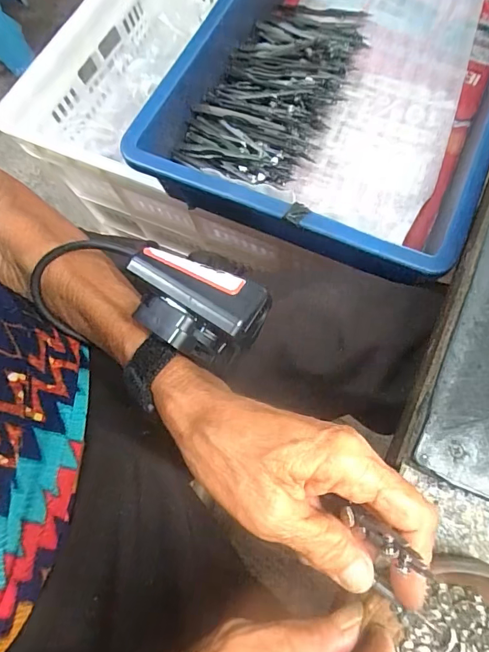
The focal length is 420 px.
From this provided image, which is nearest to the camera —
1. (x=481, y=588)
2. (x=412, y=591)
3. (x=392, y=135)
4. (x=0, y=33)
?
(x=412, y=591)

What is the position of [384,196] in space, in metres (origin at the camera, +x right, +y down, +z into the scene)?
(0.136, -0.125, 0.388)

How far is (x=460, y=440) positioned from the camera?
8.47 inches

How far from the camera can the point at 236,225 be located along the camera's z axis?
0.416 m

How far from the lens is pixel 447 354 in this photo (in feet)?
0.748

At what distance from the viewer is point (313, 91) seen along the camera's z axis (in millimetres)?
384

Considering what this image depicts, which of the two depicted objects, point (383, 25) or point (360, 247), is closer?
point (360, 247)

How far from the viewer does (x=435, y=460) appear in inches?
8.41

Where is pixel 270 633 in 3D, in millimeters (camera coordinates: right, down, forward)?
(13, 131, 185)

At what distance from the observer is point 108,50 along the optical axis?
0.556 meters

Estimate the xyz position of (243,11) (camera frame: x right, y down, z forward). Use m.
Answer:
(0.000, -0.314, 0.406)

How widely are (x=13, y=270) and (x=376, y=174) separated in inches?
12.59

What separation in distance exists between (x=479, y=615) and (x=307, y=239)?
265 millimetres

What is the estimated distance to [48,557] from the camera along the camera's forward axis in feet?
0.865

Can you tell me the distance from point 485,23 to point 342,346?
0.420 m

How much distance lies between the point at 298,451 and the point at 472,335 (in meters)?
0.132

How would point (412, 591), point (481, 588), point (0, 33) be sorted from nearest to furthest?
1. point (412, 591)
2. point (481, 588)
3. point (0, 33)

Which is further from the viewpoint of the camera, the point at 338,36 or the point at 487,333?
the point at 338,36

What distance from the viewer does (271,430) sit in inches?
7.02

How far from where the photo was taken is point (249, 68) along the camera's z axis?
1.366ft

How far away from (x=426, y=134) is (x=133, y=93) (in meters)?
0.376

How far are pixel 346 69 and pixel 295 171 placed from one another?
0.137 metres
